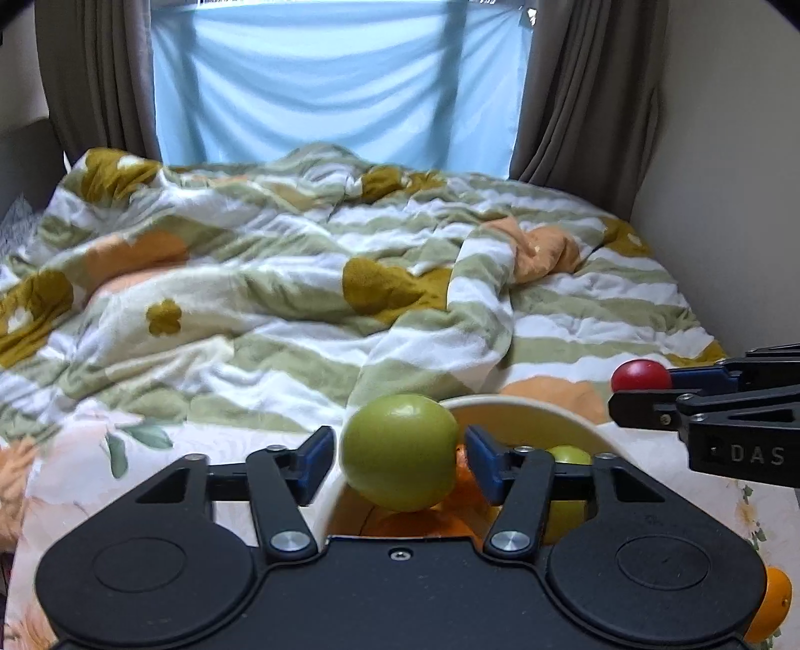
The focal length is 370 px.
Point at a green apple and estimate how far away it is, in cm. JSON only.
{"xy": [400, 450], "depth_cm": 13.2}
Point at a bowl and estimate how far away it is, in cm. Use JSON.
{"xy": [525, 408], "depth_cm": 20.7}
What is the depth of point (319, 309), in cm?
54.5
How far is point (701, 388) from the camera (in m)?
0.14
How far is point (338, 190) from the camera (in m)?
0.81
